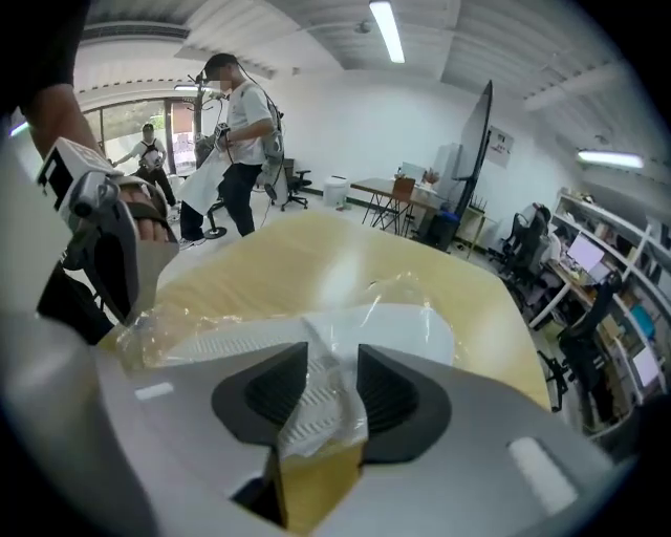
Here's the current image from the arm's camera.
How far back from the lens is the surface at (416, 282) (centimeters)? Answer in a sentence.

The depth is 24.7 centimeters.

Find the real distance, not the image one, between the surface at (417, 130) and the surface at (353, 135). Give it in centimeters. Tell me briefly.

111.7 centimeters

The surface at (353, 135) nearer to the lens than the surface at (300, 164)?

yes

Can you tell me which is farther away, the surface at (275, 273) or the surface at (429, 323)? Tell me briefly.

The surface at (275, 273), I'd say.

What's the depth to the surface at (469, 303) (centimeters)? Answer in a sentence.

The depth is 22.2 centimeters.

